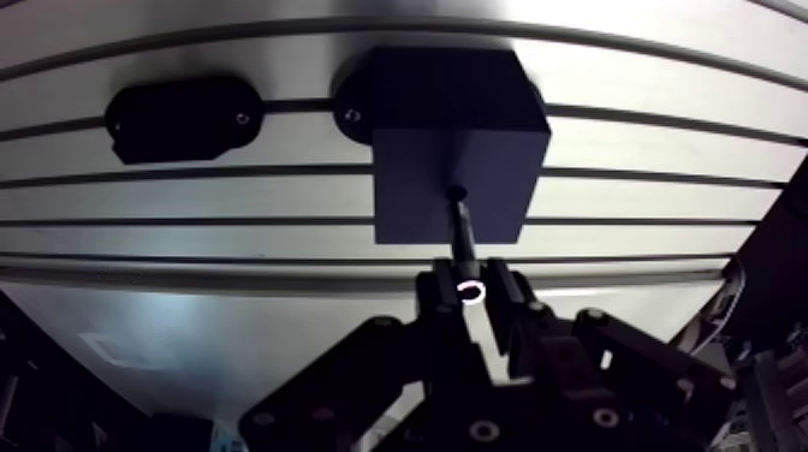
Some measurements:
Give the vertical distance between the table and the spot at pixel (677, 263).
Its height is 0 mm.
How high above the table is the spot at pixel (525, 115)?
Its height is 59 mm.
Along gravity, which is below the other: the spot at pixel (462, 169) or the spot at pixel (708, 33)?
The spot at pixel (708, 33) is lower.
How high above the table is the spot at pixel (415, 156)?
It's 71 mm up.
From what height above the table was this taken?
The camera is at 215 mm.
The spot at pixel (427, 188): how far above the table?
Its height is 70 mm.
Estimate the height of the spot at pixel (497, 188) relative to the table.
Its height is 71 mm.
